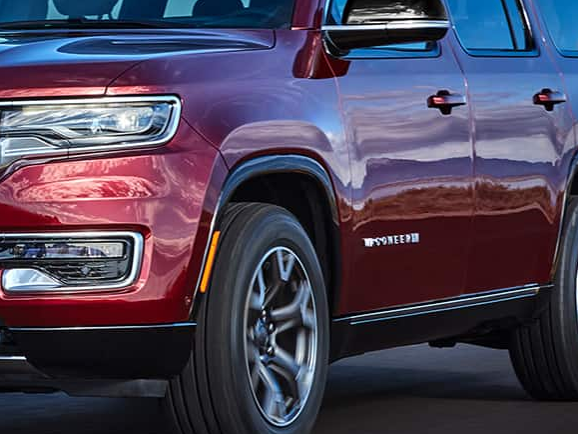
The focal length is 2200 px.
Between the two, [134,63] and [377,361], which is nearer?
[134,63]

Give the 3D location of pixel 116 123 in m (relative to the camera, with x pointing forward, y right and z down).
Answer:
(7.16, -0.56, -0.30)

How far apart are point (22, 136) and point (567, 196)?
3738 millimetres

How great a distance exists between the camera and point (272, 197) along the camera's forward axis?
26.3 feet

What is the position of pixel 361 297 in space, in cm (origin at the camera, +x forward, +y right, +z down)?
(841, 28, 30)

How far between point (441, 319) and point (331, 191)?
113 centimetres

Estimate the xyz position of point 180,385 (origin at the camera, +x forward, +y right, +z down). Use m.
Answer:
(7.42, -0.37, 0.57)

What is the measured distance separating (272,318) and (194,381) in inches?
21.7

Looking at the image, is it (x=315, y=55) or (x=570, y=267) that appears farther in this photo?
(x=570, y=267)

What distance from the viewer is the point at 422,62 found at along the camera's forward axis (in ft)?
29.2

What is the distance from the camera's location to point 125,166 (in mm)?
7119

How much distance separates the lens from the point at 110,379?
23.9ft

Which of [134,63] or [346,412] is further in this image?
[346,412]

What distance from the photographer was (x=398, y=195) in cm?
858

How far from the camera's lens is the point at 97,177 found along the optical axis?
7.09 m

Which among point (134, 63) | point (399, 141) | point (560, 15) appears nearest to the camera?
point (134, 63)

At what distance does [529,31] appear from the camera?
10033 millimetres

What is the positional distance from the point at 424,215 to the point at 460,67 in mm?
746

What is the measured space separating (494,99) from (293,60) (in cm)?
165

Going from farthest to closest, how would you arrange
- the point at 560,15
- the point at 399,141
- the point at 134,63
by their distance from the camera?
the point at 560,15
the point at 399,141
the point at 134,63

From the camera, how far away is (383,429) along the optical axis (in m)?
9.15

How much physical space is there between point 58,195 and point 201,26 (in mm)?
1403

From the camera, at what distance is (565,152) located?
10032 mm
